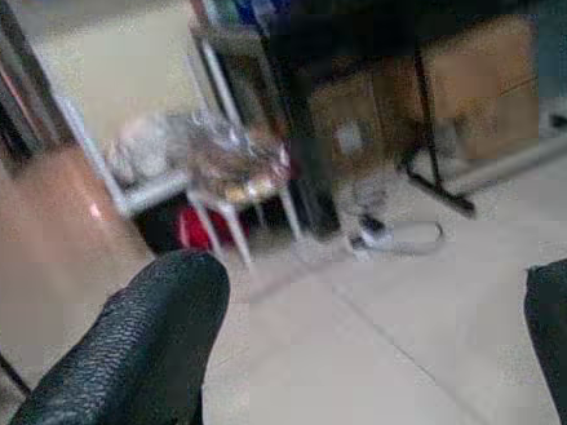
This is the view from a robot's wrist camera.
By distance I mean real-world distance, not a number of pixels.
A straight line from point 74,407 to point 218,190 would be 155 cm long.
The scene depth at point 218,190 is 160 cm.
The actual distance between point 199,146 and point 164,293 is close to 158 cm.
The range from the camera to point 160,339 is 7 cm.
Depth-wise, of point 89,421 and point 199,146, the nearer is point 89,421.
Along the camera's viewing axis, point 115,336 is 7 cm out.
